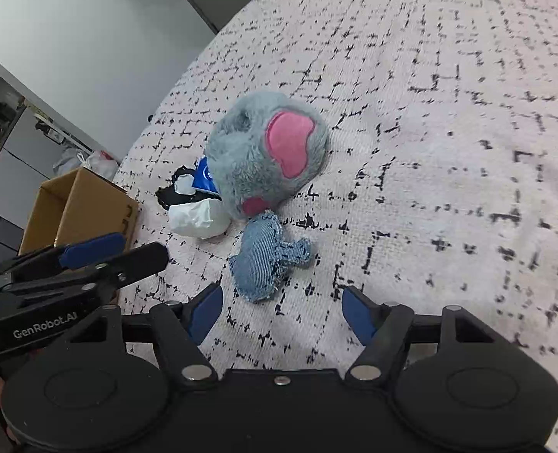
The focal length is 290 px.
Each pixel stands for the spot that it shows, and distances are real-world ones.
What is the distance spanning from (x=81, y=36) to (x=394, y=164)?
4.675 feet

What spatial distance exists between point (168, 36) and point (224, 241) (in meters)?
1.489

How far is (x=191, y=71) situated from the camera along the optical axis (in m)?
0.424

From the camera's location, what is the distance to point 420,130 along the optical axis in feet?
0.531

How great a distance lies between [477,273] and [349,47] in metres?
0.267

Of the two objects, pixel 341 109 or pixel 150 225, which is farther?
pixel 150 225

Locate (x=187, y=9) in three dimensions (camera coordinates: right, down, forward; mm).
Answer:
(-515, -1198, 1202)

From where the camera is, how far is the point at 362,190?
17.3 cm

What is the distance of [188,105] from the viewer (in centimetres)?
37.9

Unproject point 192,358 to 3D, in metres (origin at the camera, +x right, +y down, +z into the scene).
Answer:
(-0.021, 0.032, 0.063)

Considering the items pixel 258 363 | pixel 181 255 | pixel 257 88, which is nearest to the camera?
pixel 258 363

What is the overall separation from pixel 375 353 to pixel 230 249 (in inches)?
7.24

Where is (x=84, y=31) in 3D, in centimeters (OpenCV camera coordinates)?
(-88.3, -87.2, 84.2)

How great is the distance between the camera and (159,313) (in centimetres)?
8.8

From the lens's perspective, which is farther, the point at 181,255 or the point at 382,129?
the point at 181,255

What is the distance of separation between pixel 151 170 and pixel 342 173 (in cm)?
26.2

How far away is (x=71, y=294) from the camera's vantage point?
0.096 meters

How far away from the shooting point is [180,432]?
0.039m

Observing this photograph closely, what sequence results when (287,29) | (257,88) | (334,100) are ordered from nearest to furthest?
(334,100) < (257,88) < (287,29)

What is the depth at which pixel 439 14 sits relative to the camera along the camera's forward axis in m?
0.224

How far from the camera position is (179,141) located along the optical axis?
338mm

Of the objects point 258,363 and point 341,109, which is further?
point 341,109

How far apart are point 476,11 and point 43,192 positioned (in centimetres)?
61.7
